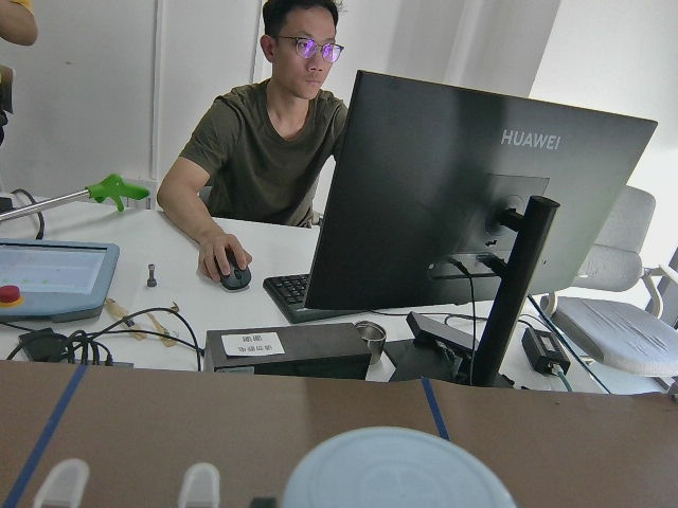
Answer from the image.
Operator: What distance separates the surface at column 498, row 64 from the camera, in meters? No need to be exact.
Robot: Approximately 1.90m
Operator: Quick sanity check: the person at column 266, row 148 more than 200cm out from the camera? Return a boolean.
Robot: False
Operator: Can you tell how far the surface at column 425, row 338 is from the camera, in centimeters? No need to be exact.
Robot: Approximately 80cm
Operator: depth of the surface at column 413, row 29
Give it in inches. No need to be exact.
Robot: Approximately 88in
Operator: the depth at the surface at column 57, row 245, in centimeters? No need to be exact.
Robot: Approximately 89cm
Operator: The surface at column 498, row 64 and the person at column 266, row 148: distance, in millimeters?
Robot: Approximately 1086mm
